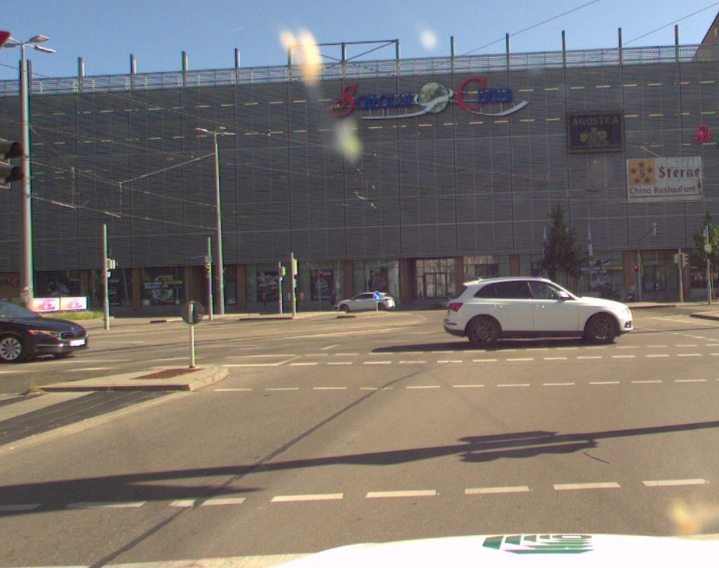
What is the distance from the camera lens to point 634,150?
2274 inches

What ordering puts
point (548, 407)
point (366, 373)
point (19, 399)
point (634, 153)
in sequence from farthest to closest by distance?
point (634, 153) > point (366, 373) > point (19, 399) > point (548, 407)

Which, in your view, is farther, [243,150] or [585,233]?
[243,150]

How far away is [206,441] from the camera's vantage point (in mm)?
7279

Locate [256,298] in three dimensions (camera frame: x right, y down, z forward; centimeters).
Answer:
(-911, 134, 6911)

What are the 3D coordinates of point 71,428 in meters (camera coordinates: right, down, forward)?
(-3.00, 1.56, 8.38)

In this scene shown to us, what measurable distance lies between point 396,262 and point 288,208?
37.8 ft

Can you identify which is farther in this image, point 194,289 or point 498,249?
point 194,289

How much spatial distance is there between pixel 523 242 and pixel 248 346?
4644 centimetres

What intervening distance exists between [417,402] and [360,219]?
57.8 metres

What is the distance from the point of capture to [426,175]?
64.1 metres

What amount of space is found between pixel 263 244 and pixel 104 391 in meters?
58.1

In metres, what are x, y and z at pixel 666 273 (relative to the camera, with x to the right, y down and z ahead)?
(29.29, -0.99, 59.23)

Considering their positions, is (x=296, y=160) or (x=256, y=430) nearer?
(x=256, y=430)

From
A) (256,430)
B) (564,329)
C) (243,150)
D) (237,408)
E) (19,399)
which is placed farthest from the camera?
(243,150)

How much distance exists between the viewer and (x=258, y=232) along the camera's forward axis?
226ft

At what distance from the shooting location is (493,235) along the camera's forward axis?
203ft

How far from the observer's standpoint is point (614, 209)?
191 ft

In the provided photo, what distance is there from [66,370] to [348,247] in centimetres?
5175

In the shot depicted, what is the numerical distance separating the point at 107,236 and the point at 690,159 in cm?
5671

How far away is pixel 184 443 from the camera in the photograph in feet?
23.6

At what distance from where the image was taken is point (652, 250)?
59.7m

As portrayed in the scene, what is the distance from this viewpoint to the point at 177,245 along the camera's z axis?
71254mm
